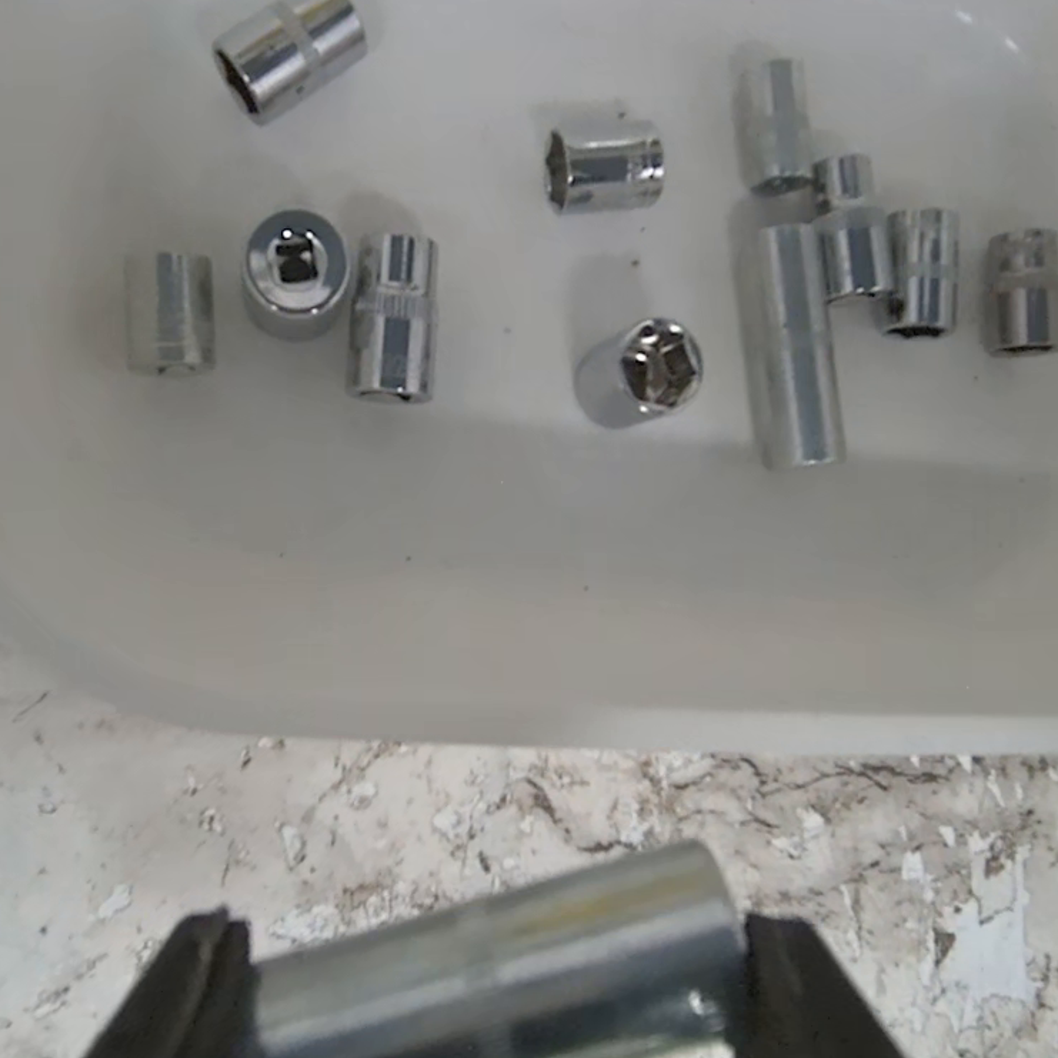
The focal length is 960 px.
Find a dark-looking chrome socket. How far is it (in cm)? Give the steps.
Location: (293, 43)
Edges: (231, 88), (354, 5)
Size in pixels = √((354 − 231)² + (88 − 5)²) = 148 px
Real size ≈ 2.9 cm
Depth = focal length × real size / size in pixels = 960 × 2.9 / 148 = 18.8 cm
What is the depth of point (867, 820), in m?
0.213
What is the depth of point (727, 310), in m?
0.211
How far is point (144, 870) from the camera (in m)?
0.178
